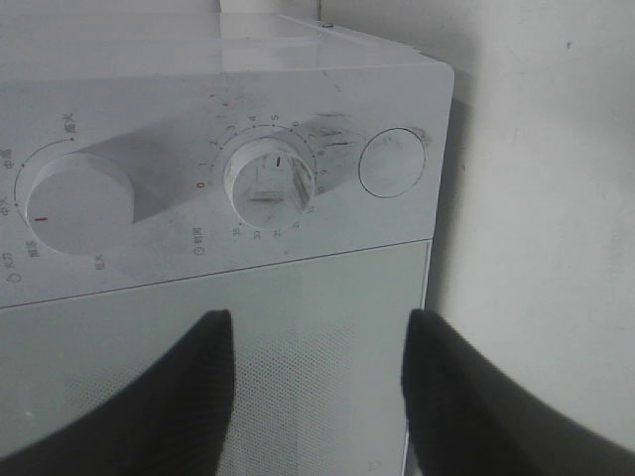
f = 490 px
Question: how much deeper in the frame is pixel (363, 367) than pixel (204, 396)
Tell me briefly.
Answer: My estimate is 201 millimeters.

Question: Find the depth of pixel (463, 31). Tell me briefly.
Answer: 251 millimeters.

Question: How much distance lies between pixel (463, 31) and pixel (207, 57), point to point? Tell me briefly.
Answer: About 127 millimeters.

Question: am i right that pixel (615, 342) is further from camera than pixel (272, 36)
Answer: nope

Question: What distance is pixel (252, 332) from the camera at? Tell me briefly.
Answer: The camera is 259 millimeters from pixel (252, 332).

Question: Tell me the distance from the viewpoint to pixel (207, 57). Tell me briefly.
Answer: Maybe 225 millimeters.

Question: Estimate how far pixel (615, 342) lies from pixel (204, 396) in the physical scene. Tell me briefly.
Answer: My estimate is 163 millimeters.

